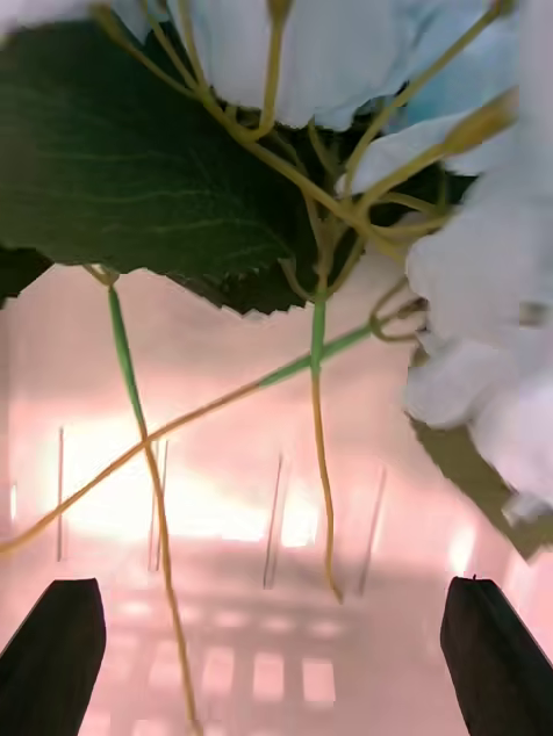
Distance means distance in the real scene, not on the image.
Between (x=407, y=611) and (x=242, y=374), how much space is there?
0.161 m

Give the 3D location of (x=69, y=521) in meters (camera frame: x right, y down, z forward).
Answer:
(-0.108, 0.081, 0.236)

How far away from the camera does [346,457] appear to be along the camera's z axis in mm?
228

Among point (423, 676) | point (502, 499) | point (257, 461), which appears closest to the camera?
point (502, 499)

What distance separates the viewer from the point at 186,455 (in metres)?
0.228

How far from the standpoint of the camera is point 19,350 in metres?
0.217

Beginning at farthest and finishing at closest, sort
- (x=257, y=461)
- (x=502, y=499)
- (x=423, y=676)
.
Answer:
(x=423, y=676), (x=257, y=461), (x=502, y=499)

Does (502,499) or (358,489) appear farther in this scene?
(358,489)

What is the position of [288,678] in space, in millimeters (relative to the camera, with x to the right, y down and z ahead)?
(6, 162, 234)

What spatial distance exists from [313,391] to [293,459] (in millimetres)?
36

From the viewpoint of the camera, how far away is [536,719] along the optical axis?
72 mm

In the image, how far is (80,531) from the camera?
237 millimetres

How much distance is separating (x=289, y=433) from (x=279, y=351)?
42mm

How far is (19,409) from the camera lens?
0.223 metres

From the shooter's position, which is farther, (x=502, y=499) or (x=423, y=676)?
(x=423, y=676)

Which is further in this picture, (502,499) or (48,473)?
(48,473)

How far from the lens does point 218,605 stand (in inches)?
9.62

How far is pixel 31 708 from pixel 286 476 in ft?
0.521

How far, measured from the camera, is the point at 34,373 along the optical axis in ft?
0.720

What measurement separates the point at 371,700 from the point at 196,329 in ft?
0.765

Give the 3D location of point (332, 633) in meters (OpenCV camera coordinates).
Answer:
(0.030, 0.144, 0.245)

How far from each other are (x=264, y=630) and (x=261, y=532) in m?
0.058

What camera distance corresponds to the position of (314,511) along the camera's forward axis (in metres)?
0.234
